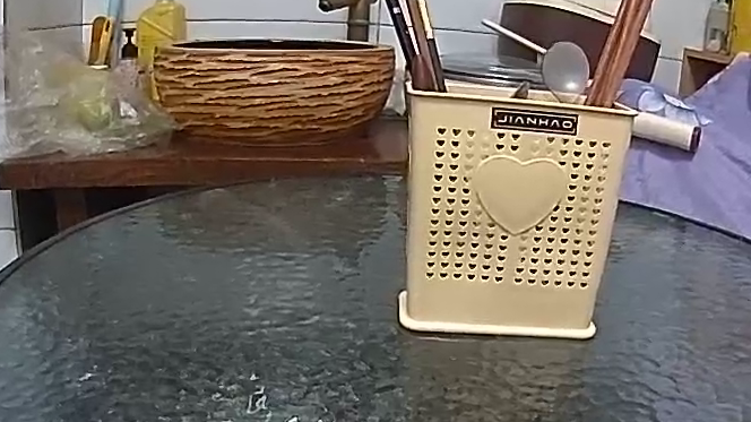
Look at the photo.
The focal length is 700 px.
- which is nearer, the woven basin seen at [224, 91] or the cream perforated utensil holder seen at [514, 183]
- The cream perforated utensil holder sits closer.
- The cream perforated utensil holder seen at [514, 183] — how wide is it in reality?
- About 132 mm.
